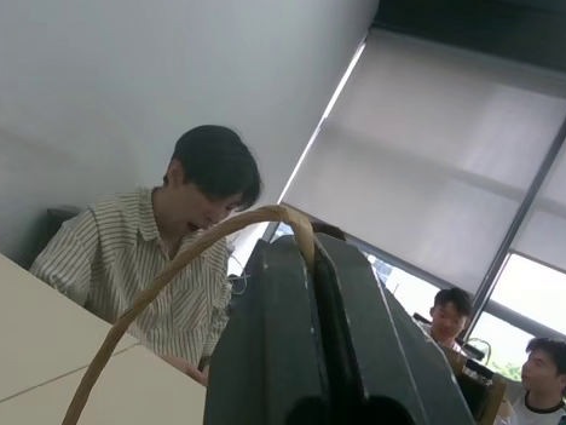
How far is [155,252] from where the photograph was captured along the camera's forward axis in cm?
102.3

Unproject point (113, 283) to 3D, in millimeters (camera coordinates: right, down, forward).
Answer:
(-362, 152, 989)

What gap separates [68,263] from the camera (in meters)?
0.962

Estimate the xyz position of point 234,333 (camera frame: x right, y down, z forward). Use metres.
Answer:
(-0.008, 0.018, 0.071)

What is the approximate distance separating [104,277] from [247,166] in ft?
1.267

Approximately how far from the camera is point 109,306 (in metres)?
1.002

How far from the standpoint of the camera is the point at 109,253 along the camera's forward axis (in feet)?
3.217

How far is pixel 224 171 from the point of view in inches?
36.97

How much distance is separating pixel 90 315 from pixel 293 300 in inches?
30.58

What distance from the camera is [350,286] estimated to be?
2.87 inches

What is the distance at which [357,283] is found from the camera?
7.4cm

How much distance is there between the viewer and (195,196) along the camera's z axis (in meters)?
0.956

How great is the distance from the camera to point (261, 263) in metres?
0.078

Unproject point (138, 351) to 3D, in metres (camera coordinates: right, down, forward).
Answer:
(-0.226, 0.218, 0.729)
